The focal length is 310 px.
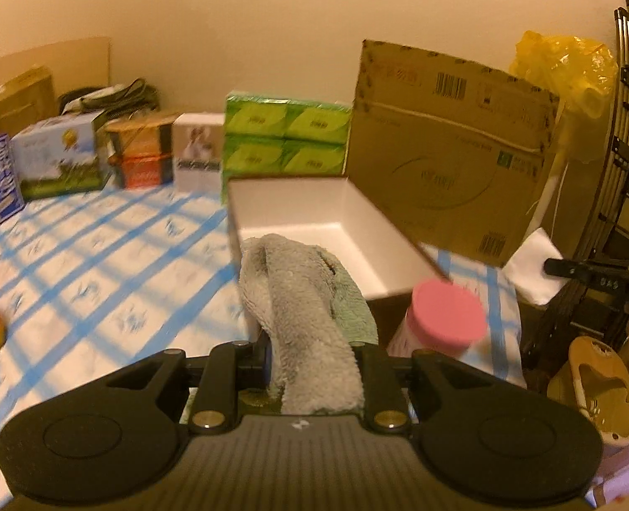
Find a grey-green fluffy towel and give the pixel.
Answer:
[304, 307]

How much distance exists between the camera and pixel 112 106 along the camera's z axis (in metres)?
1.033

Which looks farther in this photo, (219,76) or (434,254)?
(219,76)

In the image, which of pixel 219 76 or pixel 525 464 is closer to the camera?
pixel 525 464

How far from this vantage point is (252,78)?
1116 millimetres

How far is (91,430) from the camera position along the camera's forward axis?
0.045 meters

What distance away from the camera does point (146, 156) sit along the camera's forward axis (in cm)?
68.2

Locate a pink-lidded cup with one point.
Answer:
(446, 320)

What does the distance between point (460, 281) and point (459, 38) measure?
0.820 m

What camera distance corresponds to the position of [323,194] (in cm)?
62.2

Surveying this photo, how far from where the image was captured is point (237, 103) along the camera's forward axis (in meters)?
0.577

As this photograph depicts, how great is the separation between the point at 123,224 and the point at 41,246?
0.201m

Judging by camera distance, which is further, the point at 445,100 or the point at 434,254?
the point at 434,254

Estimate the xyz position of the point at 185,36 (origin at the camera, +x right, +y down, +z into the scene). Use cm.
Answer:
(-58.2, -101.5, 107.8)

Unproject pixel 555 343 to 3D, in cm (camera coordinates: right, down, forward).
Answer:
(89.1, 32.2, 85.7)

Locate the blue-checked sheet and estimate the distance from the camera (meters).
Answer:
[100,257], 0.478 meters

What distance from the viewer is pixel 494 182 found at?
0.526 metres

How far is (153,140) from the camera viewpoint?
665mm

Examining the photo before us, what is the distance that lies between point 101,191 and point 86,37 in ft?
4.179

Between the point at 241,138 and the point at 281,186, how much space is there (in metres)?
0.152
